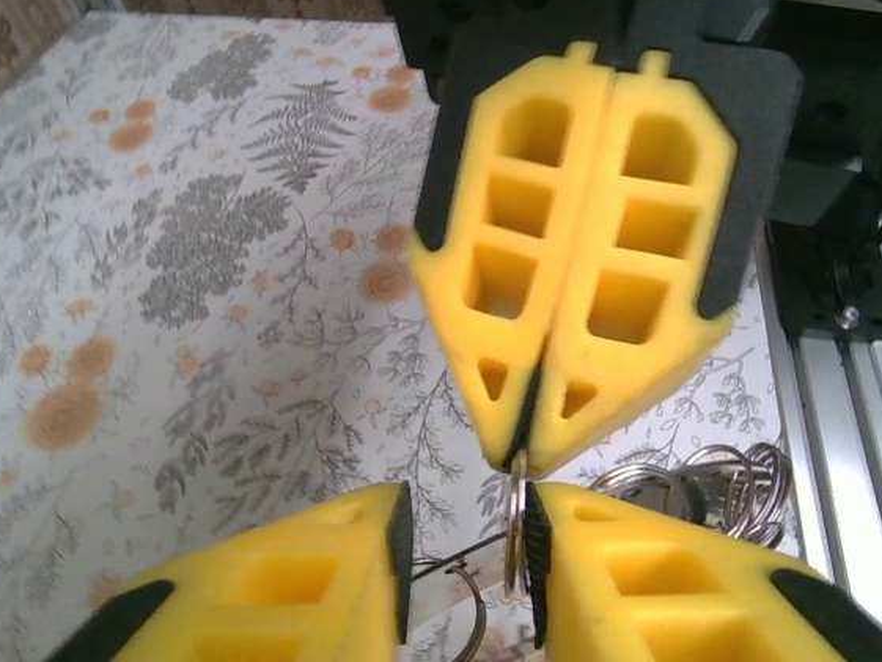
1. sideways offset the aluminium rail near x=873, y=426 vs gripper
236 mm right
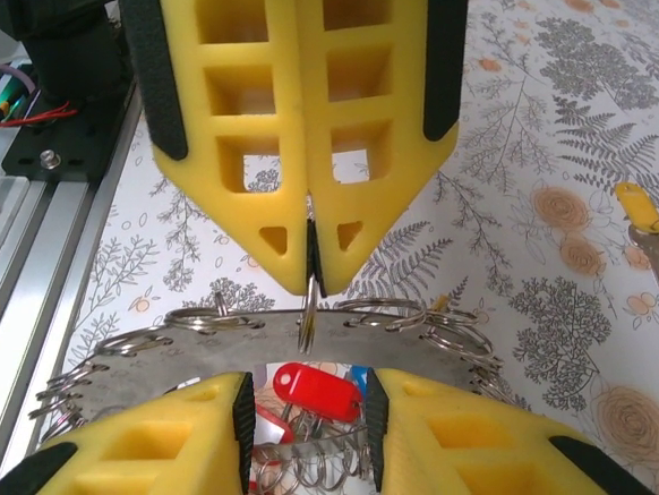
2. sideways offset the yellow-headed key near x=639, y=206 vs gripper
243 mm right
